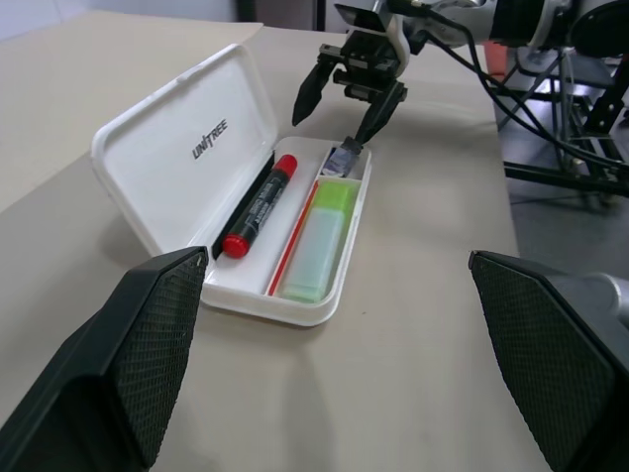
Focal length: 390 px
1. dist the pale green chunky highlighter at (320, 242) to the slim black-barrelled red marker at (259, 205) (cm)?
About 5.8 centimeters.
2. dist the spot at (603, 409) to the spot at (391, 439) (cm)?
About 13.9 centimeters.
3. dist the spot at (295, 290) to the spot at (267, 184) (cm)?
About 10.4 centimeters.
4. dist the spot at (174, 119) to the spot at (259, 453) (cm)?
About 19.2 centimeters.
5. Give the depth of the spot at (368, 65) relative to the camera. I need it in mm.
It's roughly 358 millimeters from the lens.
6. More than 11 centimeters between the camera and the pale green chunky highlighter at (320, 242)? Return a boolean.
True
